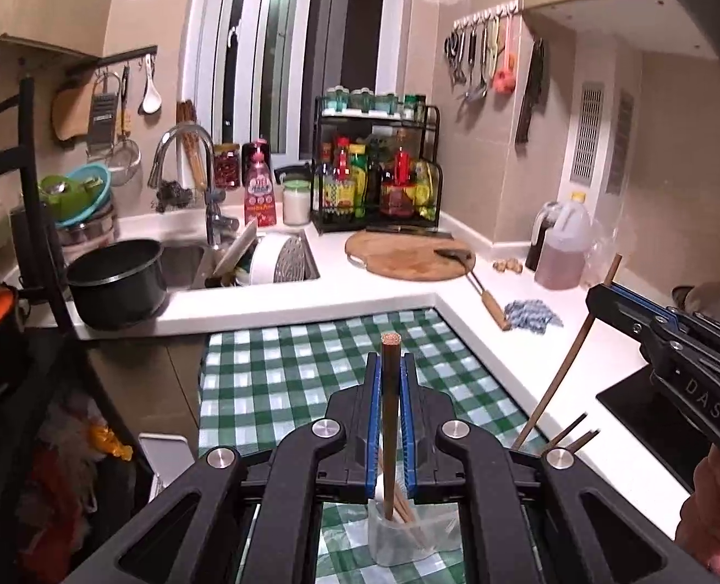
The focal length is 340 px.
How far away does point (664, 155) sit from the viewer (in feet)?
1.832

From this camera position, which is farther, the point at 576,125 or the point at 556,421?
the point at 576,125

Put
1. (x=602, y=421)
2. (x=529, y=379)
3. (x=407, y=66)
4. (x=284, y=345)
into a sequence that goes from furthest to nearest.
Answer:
(x=407, y=66) → (x=284, y=345) → (x=529, y=379) → (x=602, y=421)

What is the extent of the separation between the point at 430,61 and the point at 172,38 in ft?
2.979

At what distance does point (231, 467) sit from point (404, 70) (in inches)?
49.97

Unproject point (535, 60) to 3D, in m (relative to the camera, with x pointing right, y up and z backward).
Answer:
(0.418, 0.571, -0.602)

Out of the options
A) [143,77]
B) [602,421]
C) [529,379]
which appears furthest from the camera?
[143,77]

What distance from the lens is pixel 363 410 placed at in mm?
90

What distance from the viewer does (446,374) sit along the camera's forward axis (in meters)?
0.566

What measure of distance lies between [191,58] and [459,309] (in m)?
1.171

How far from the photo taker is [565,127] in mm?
724

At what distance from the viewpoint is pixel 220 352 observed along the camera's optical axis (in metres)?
0.589

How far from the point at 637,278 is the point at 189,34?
162.7 centimetres

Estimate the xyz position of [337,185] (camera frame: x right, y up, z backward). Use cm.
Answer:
(-6.8, 31.2, -96.6)

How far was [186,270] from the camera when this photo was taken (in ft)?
2.679

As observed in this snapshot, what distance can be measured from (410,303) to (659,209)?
2.399ft

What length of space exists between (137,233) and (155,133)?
1.148ft

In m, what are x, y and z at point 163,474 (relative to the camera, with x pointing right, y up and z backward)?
(-0.566, -0.514, -0.734)

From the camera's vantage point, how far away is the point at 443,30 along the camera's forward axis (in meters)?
0.884

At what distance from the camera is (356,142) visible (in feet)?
3.406

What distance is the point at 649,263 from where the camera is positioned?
673 millimetres

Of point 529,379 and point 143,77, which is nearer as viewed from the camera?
point 529,379
